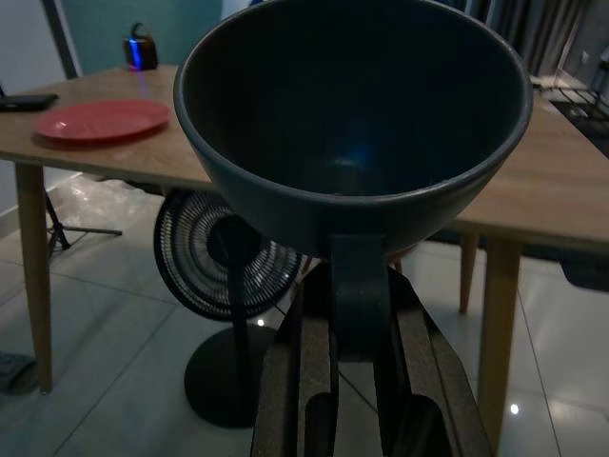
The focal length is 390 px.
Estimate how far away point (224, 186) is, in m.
0.088
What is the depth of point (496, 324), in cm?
53.9
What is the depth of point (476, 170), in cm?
7.8
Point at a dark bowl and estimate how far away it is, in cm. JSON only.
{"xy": [353, 113], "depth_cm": 15.3}
